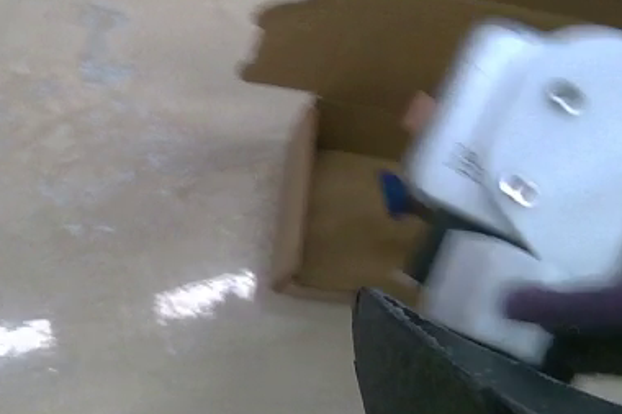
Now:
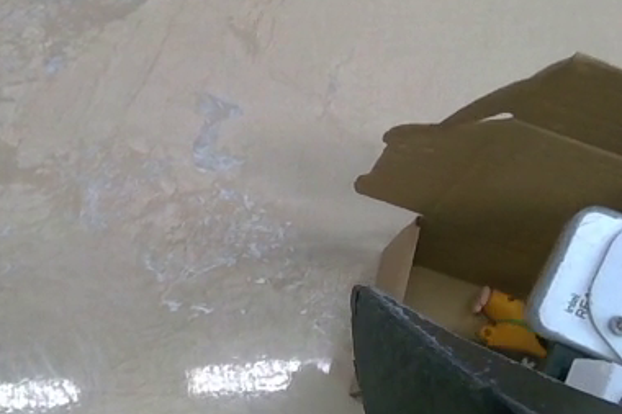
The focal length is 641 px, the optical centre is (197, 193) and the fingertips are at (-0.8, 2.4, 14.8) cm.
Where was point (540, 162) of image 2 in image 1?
[418, 23]
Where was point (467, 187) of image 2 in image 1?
[351, 59]
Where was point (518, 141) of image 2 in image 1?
[392, 3]
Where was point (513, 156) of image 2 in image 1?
[390, 19]
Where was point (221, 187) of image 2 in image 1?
[113, 100]
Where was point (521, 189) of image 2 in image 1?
[404, 53]
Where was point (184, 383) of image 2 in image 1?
[94, 307]
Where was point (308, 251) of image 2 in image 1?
[209, 154]
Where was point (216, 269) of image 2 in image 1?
[116, 185]
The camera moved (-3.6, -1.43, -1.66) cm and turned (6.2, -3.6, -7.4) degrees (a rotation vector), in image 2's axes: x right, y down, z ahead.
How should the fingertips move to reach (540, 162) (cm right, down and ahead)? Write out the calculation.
Same point in image 1: (418, 23)
Lens distortion: small
Without the rotation = (418, 23) rotated by (-6.2, 3.6, 7.4) degrees = (475, 124)
Disparity in x = 475 - 540 = -65 px
Pixels from centre = 475 - 197 = 278 px
Depth = (focal length * move right - pixels from centre * move ahead) / disparity = (641 * (-3.6) - 278 * (-1.66)) / (-65) = (-2307.6 - (-461.48)) / (-65) = -1846.12 / (-65) = 28.4 cm
Right of the camera ~ 15.4 cm
Down from the camera ~ -1.4 cm
From the fingertips = (right, down, depth) - fingertips = (15.4, -1.4, 28.4) - (-0.8, 2.4, 14.8) = (16.2, -3.8, 13.6) cm
Is that point where the fingertips would close? no
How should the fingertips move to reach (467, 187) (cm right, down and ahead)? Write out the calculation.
Same point in image 1: (351, 59)
Lens distortion: small
Without the rotation = (351, 59) rotated by (-6.2, 3.6, 7.4) degrees = (403, 152)
Disparity in x = 403 - 467 = -64 px
Pixels from centre = 403 - 197 = 206 px
Depth = (focal length * move right - pixels from centre * move ahead) / disparity = (641 * (-3.6) - 206 * (-1.66)) / (-64) = (-2307.6 - (-341.96)) / (-64) = -1965.64 / (-64) = 30.7 cm
Right of the camera = (x - centre x) * depth / focal length = (467 - 197) * 30.7 / 641 = 12.9 cm
Down from the camera = (y - centre y) * depth / focal length = (187 - 193) * 30.7 / 641 = -0.3 cm
From the fingertips = (right, down, depth) - fingertips = (12.9, -0.3, 30.7) - (-0.8, 2.4, 14.8) = (13.7, -2.7, 15.9) cm
Is that point where the fingertips would close? no
